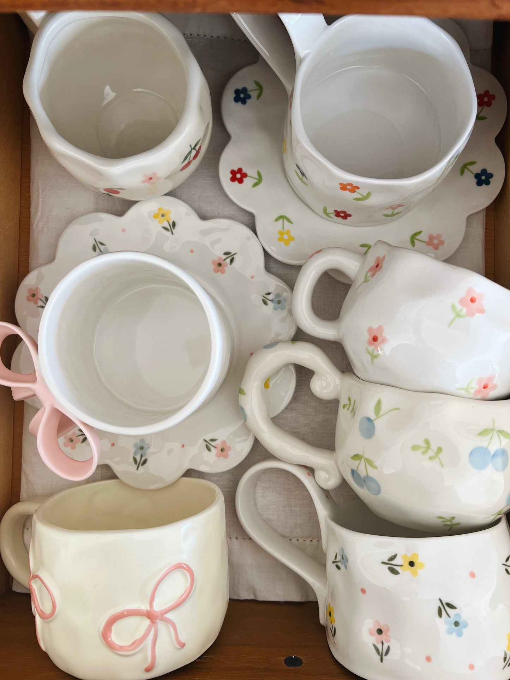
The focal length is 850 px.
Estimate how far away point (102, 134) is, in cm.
44.3
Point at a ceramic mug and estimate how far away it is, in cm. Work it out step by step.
Pixel: (369, 111)
Edges: (320, 16), (412, 207)
Span in the image = sqrt((412 - 320)^2 + (207 - 16)^2) = 212 px
Real span ≈ 10.4 cm
Distance from the camera = focal length * real span / span in the image = 850 * 10.4 / 212 = 41.7 cm
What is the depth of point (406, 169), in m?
0.429
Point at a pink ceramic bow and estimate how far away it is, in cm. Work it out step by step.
Pixel: (150, 617)
Edges: (118, 651), (192, 570)
Span in the image = sqrt((192 - 118)^2 + (651 - 570)^2) = 110 px
Real span ≈ 4.7 cm
Distance from the camera = focal length * real span / span in the image = 850 * 4.7 / 110 = 36.3 cm
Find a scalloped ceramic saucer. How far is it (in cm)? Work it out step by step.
Pixel: (224, 283)
Edges: (155, 200), (204, 471)
Span in the image = sqrt((204 - 155)^2 + (471 - 200)^2) = 275 px
Real span ≈ 14.3 cm
Distance from the camera = focal length * real span / span in the image = 850 * 14.3 / 275 = 44.2 cm
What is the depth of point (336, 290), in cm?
44.9
